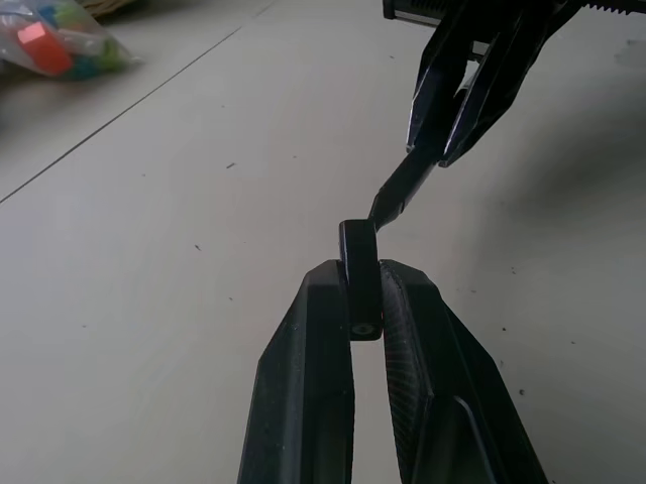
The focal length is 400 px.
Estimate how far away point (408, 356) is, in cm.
6.8
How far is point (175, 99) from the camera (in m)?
0.27
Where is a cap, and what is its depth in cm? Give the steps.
Pixel: (360, 273)
Opposite edges: (355, 220), (369, 340)
Span in the image = √((369 − 355)² + (340 − 220)²) = 121 px
Actual span ≈ 3.1 cm
Depth = focal length × actual span ÷ span in the image = 400 × 3.1 ÷ 121 = 10.2 cm
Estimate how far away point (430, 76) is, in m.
0.14
